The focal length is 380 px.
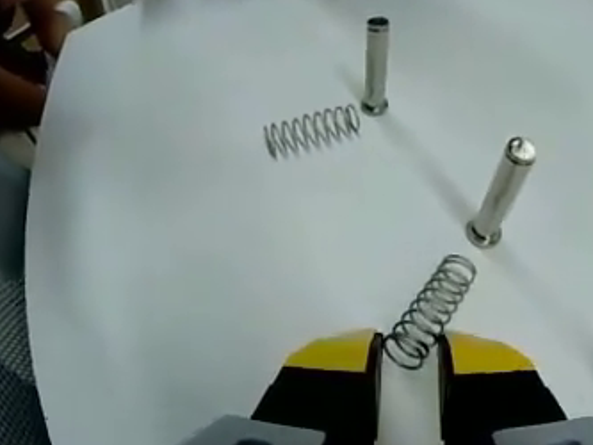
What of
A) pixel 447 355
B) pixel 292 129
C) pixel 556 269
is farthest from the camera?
pixel 292 129

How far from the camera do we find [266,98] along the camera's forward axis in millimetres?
231

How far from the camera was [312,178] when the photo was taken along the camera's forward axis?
19.0 centimetres

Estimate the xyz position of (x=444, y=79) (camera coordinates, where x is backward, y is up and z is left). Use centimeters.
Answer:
(-22.5, 9.6, -9.6)

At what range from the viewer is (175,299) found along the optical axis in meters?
0.163

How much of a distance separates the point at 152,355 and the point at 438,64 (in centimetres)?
24.9

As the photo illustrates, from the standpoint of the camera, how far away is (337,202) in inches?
7.11

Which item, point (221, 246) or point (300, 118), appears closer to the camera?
point (221, 246)

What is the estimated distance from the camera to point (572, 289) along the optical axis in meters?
0.135

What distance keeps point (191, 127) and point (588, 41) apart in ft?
1.162

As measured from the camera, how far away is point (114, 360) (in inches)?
5.89

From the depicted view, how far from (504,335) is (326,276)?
7.8 centimetres

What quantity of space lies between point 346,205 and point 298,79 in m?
0.108

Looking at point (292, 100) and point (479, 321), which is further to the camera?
point (292, 100)

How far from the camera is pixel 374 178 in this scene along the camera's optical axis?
7.29 inches

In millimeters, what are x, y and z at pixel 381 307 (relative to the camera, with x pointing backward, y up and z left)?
(-149, -35, -33)

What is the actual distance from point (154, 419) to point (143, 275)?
67 mm

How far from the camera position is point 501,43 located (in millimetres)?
247

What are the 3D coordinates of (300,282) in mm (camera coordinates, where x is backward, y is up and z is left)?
(-160, -25, -1)

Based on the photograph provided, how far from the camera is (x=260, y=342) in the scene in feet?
0.486

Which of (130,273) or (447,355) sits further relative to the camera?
(130,273)

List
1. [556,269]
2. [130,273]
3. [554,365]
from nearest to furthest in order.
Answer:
[554,365] → [556,269] → [130,273]

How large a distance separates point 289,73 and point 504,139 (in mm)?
148
